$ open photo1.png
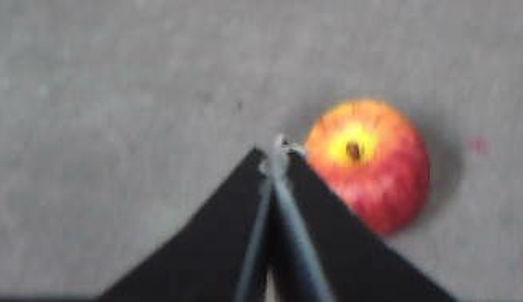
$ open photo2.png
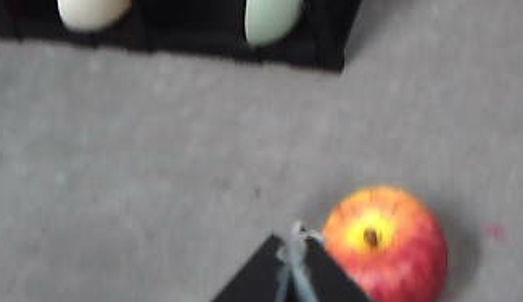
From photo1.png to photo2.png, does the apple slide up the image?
no

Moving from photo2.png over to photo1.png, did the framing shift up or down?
down

